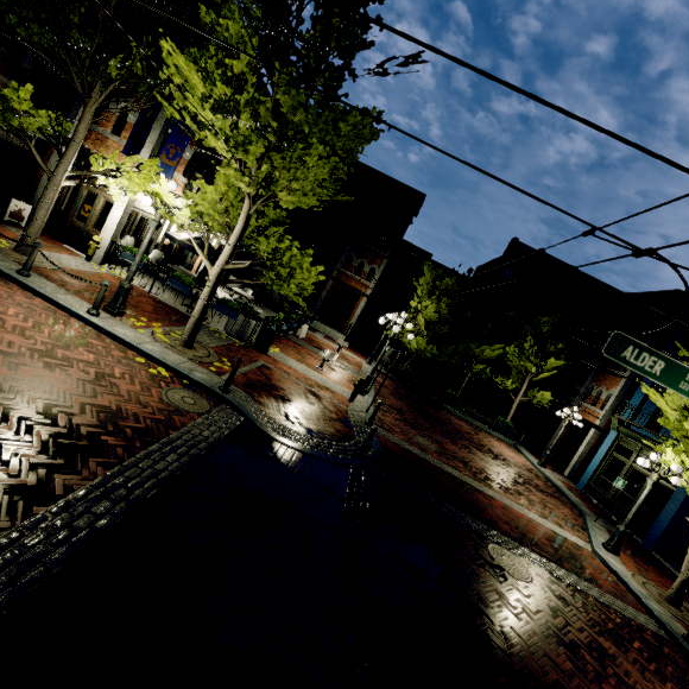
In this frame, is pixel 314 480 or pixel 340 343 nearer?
pixel 314 480

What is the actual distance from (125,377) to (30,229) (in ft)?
21.4

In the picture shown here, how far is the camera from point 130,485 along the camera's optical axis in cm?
482

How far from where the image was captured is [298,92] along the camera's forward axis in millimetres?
7144

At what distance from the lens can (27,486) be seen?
4082 millimetres

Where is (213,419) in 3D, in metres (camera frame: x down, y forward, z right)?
(1.47, 7.47, -2.57)

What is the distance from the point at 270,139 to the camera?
8099 millimetres

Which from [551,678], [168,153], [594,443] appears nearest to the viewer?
[551,678]

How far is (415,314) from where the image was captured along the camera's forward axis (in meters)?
23.9

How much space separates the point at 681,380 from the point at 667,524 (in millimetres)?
12395

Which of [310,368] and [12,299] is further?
[310,368]

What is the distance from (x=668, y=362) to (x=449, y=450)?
29.5 ft

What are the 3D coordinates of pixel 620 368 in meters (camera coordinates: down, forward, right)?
(1.33, 21.44, 15.40)

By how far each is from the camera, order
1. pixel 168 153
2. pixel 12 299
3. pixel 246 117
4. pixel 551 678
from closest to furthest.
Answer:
pixel 551 678 → pixel 246 117 → pixel 12 299 → pixel 168 153

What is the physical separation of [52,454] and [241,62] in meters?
6.81

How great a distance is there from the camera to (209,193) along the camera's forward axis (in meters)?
9.40

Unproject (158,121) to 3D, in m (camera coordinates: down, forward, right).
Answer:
(-7.69, 12.76, -6.42)

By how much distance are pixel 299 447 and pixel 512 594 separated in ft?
15.7

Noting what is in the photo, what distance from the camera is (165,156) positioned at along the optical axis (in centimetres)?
1300

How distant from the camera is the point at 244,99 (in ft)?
23.0

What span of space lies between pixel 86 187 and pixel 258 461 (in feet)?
42.4

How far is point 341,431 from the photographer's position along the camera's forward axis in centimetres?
1048

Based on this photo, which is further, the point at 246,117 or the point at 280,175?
the point at 280,175
